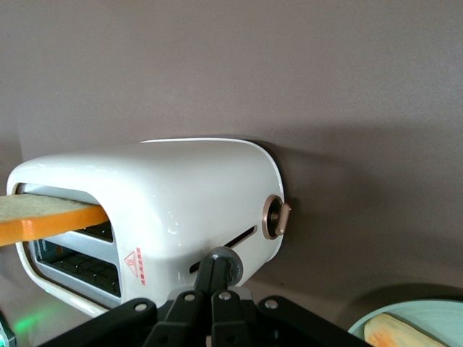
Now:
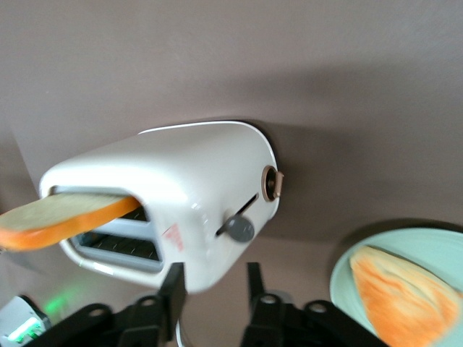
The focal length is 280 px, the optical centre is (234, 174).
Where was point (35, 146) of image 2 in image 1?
[36, 148]
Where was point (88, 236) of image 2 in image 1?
[51, 250]
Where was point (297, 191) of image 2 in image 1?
[305, 231]
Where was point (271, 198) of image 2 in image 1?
[273, 235]
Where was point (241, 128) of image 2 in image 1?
[247, 147]
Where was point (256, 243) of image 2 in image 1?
[248, 288]
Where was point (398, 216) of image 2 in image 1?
[432, 281]
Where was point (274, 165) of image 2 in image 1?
[281, 196]
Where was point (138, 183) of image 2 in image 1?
[104, 189]
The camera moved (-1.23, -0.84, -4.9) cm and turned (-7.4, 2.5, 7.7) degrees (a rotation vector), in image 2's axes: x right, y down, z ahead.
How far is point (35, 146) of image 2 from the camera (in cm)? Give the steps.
Same point in image 1: (36, 148)
Lens distortion: small
With the camera's turn undone = (36, 148) rotated by (7.4, -2.5, -7.7) degrees = (10, 139)
Parallax in x = 10 − 35 = -25 px
Pixels from centre = 10 − 234 = -224 px
Depth = (focal length × move right − pixels from centre × move ahead) / parallax = (280 × (-1.23) − (-224) × (-4.9)) / (-25) = (-344.4 − 1097.6) / (-25) = -1442 / (-25) = 57.7 cm
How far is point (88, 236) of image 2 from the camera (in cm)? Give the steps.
Same point in image 1: (51, 250)
Lens distortion: small
With the camera's turn undone = (51, 250) rotated by (7.4, -2.5, -7.7) degrees = (49, 238)
Parallax in x = 49 − 88 = -39 px
Pixels from centre = 49 − 234 = -185 px
Depth = (focal length × move right − pixels from centre × move ahead) / parallax = (280 × (-1.23) − (-185) × (-4.9)) / (-39) = (-344.4 − 906.5) / (-39) = -1250.9 / (-39) = 32.1 cm
